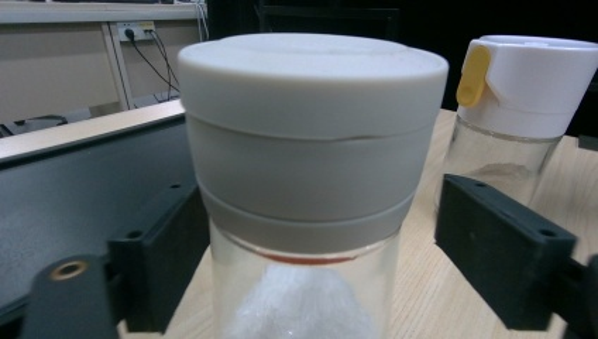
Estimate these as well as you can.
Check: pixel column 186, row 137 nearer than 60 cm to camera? Yes
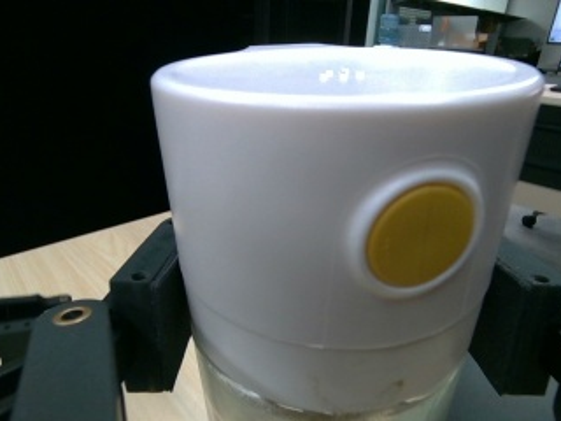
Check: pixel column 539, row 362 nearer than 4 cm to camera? No
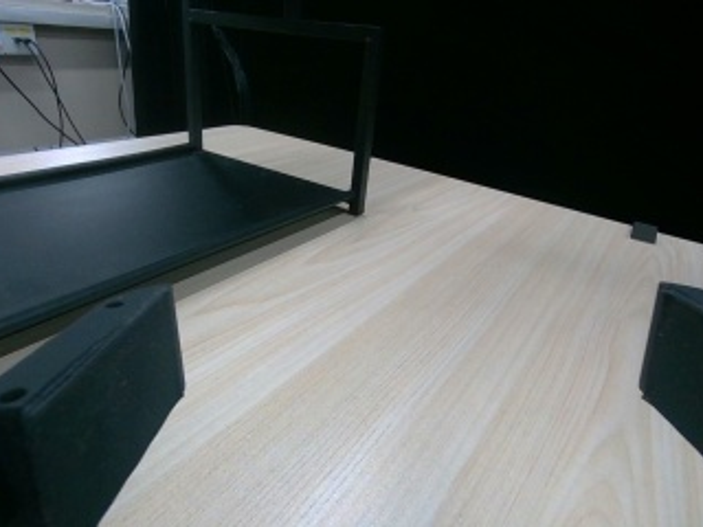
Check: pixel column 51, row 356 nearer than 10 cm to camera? Yes
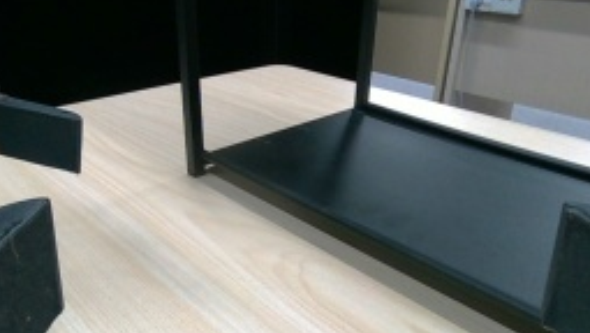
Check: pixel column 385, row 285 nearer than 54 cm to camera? Yes
